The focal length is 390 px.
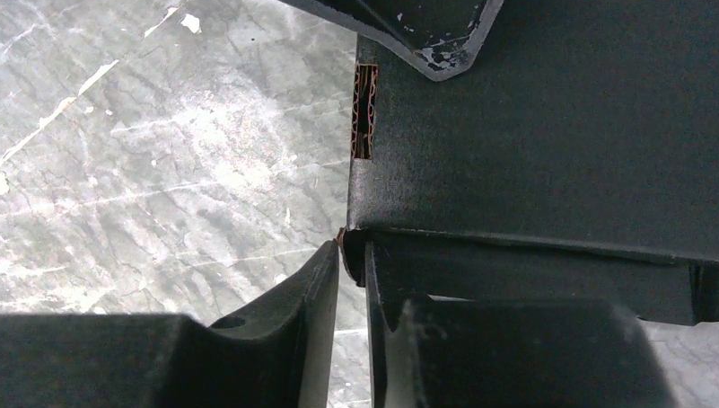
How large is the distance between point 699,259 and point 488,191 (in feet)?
0.213

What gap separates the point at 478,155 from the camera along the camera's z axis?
0.119 m

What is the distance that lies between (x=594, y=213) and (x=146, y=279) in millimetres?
186

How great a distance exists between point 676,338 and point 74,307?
0.268 metres

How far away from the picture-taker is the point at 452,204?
12.2 centimetres

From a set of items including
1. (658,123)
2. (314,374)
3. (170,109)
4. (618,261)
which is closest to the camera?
(314,374)

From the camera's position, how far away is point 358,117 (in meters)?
0.123

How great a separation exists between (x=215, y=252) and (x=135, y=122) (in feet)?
0.216

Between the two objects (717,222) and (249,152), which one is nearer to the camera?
(717,222)

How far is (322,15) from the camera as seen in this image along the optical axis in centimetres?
8.8

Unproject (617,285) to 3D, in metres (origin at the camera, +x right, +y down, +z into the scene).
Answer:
(0.095, 0.030, 0.141)

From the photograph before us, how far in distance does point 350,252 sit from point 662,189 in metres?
0.101

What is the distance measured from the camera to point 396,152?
12.2 cm

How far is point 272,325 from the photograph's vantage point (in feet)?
0.229

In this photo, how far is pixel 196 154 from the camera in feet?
0.548

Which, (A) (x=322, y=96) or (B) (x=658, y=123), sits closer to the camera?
(B) (x=658, y=123)

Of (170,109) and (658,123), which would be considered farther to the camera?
(170,109)

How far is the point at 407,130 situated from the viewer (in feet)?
0.396

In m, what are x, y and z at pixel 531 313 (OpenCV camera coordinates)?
(0.015, 0.009, 0.034)

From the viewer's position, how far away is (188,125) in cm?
16.5

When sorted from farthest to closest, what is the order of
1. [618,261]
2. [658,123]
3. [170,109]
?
[170,109]
[618,261]
[658,123]

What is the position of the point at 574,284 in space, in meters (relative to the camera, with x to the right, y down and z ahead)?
(0.081, 0.030, 0.144)

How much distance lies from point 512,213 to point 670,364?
10.2 centimetres
